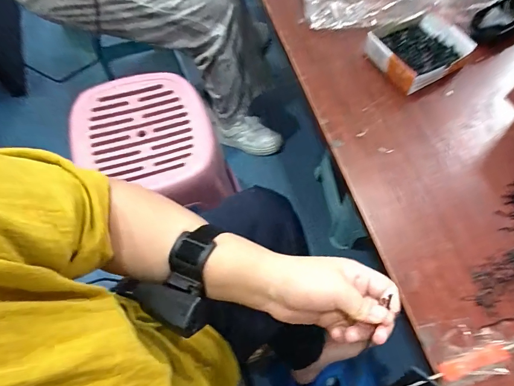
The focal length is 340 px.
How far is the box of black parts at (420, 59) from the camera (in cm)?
46.3
